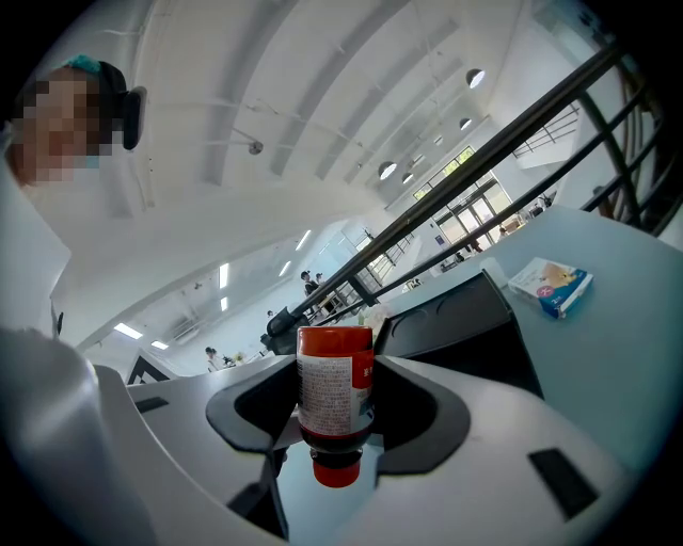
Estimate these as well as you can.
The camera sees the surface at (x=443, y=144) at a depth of 3.878 m.
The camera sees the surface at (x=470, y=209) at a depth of 4.311 m.
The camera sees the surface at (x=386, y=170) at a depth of 3.187 m.
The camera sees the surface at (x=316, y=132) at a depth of 2.663 m.
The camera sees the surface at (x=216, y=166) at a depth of 1.907 m.
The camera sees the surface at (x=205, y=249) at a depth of 1.757 m.
